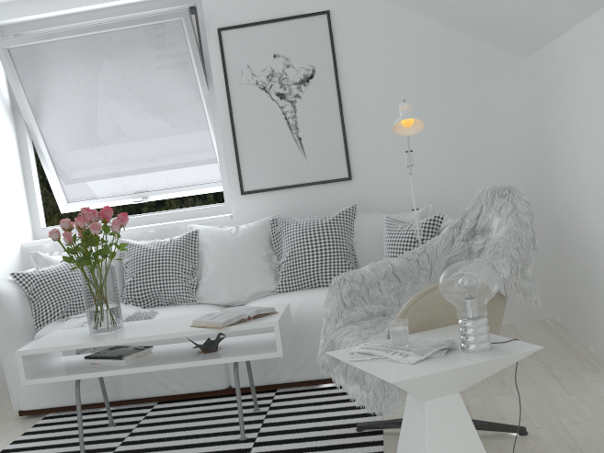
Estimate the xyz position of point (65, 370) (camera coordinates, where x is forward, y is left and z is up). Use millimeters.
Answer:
(3739, 1094, -668)

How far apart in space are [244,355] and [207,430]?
0.49 meters

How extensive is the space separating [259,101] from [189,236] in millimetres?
989

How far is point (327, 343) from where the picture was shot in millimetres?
3374

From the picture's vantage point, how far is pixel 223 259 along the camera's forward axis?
4.78m

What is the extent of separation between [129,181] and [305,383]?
2.30 metres

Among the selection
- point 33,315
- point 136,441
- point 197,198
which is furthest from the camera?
point 197,198

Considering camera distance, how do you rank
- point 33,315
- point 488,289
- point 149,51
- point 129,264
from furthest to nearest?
point 149,51 → point 129,264 → point 33,315 → point 488,289

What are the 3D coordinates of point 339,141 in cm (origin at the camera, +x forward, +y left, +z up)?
(519, -24, 54)

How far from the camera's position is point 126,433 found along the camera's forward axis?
3911 millimetres

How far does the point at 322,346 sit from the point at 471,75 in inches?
94.2

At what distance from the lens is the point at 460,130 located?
5125mm

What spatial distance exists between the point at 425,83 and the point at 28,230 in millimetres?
2814

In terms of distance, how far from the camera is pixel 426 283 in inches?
139

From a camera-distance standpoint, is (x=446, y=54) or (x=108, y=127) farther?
(x=108, y=127)

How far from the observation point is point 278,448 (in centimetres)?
341

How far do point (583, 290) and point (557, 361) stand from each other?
0.41 meters

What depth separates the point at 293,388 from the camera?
170 inches

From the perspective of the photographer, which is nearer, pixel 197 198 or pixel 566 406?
pixel 566 406

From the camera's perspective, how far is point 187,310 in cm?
455

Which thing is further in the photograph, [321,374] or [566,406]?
[321,374]

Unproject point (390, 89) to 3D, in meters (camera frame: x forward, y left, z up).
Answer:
(5.15, -0.55, 0.86)

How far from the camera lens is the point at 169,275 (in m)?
4.80
